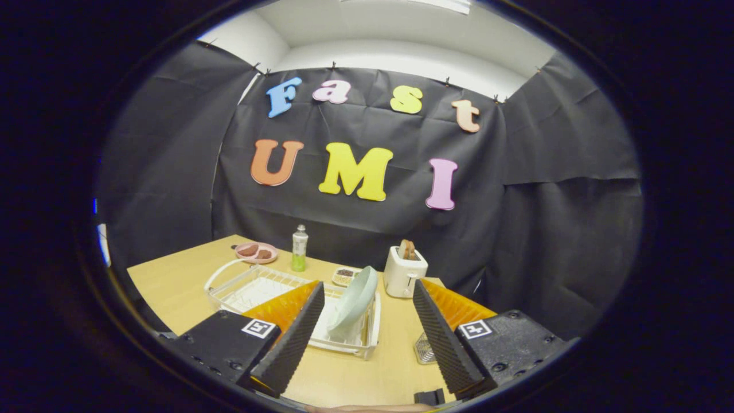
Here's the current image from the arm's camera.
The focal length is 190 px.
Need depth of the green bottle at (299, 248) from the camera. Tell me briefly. Around 26 inches.
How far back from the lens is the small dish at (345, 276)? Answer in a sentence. It's roughly 27 inches from the lens.
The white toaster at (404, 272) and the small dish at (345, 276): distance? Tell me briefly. Approximately 10 inches.
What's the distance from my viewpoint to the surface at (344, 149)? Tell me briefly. Around 36 inches.
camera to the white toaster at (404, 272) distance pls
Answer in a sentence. It's about 23 inches away.
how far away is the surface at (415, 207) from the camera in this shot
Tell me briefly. Maybe 36 inches.
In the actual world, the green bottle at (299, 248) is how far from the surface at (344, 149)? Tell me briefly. Approximately 24 inches.
